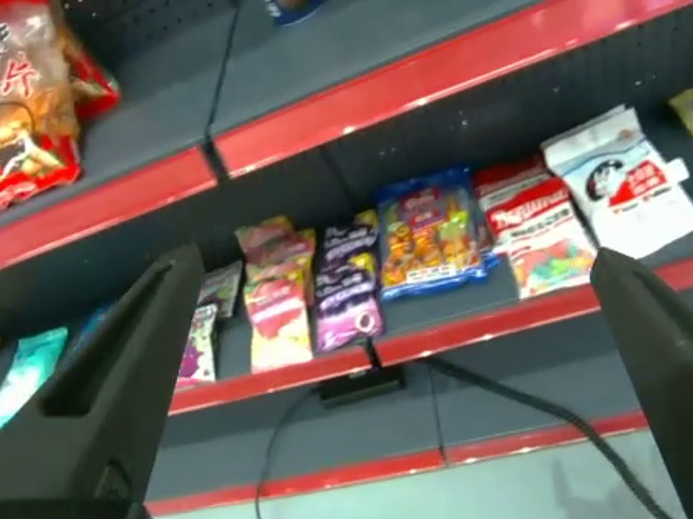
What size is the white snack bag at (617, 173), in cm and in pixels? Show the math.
Real span ≈ 21.7 cm
Edge pixels: (584, 123), (665, 244)
Apparent span = √((665 - 584)² + (244 - 123)²) = 146 px
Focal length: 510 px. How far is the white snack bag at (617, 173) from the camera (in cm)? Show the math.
Depth = focal length × real span / apparent span = 510 × 21.7 / 146 = 75.8 cm
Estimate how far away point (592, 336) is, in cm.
105.0
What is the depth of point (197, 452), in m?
1.266
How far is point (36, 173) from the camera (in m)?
0.543
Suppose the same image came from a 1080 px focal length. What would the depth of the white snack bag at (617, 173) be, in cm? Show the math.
Depth = focal length × real span / apparent span = 1080 × 21.7 / 146 = 160.5 cm
